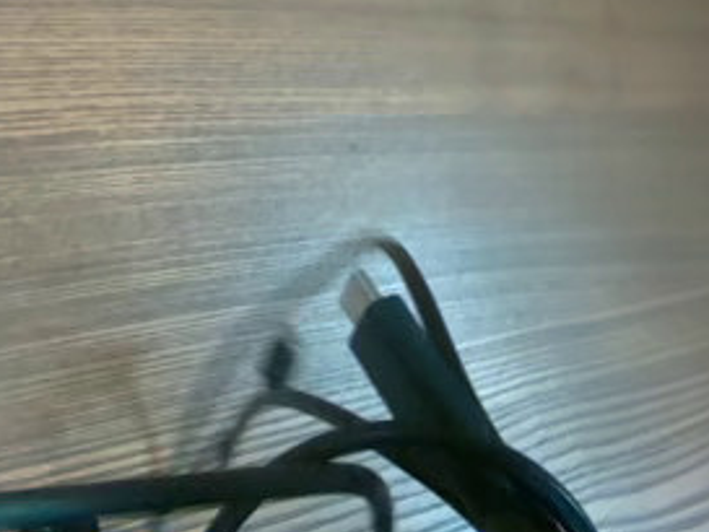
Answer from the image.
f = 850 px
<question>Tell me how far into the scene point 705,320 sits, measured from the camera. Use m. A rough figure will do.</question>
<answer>roughly 0.54 meters</answer>
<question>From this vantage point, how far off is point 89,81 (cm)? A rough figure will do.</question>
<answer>roughly 34 centimeters</answer>
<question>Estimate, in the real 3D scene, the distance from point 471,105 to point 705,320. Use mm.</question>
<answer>roughly 218 millimeters</answer>
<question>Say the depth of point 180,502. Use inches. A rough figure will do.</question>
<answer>roughly 13 inches</answer>
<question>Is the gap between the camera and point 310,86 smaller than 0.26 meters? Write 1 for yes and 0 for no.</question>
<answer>0</answer>
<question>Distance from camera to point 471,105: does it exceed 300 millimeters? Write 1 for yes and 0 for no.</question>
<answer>1</answer>
